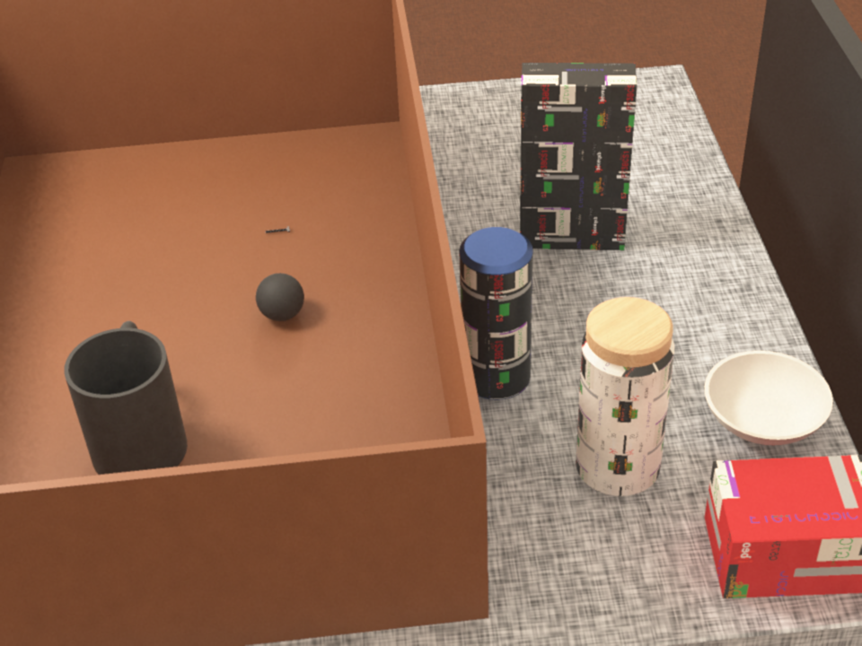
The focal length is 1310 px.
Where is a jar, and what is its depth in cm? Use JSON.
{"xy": [624, 395], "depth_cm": 86.0}
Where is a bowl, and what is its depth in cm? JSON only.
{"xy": [768, 397], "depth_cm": 99.7}
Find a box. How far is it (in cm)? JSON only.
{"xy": [576, 153], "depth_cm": 107.6}
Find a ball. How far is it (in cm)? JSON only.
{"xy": [279, 297], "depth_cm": 105.7}
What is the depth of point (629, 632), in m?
0.85
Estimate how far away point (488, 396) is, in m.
1.00
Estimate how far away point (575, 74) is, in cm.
104.5
